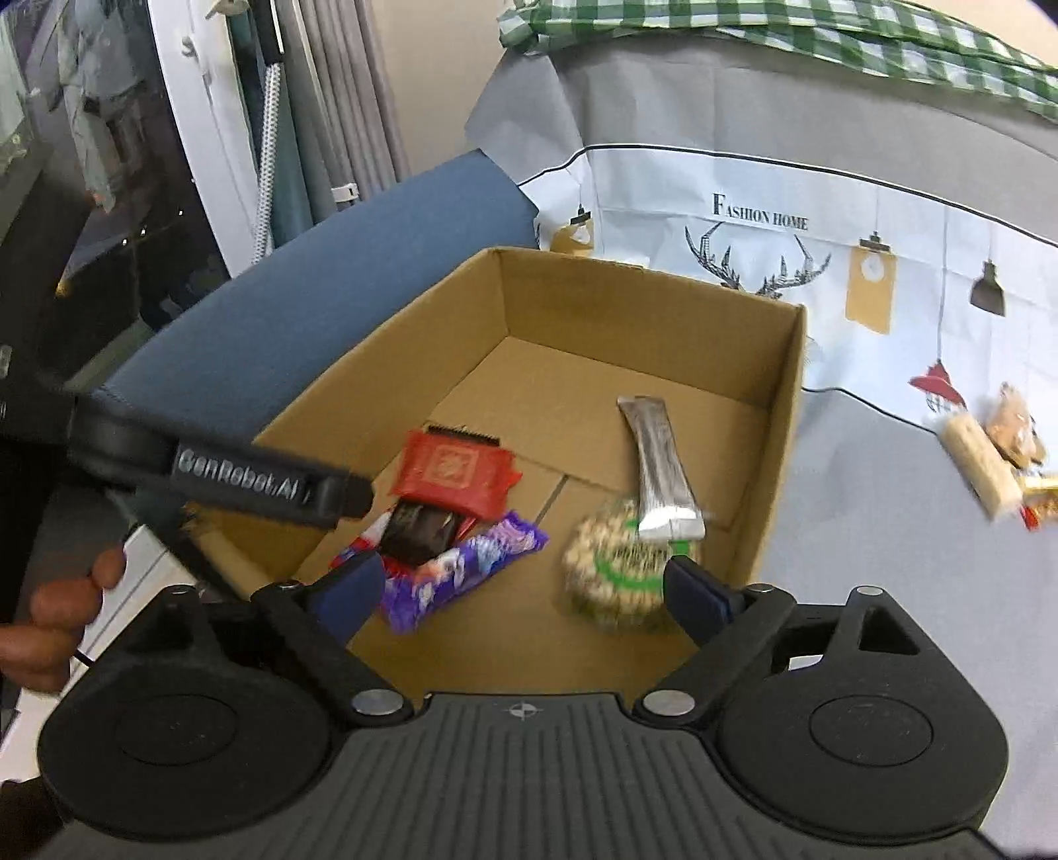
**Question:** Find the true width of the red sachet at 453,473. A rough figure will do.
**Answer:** 74 mm

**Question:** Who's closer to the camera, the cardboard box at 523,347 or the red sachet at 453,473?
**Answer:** The red sachet

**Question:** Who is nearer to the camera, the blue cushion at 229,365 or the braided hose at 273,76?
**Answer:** The blue cushion

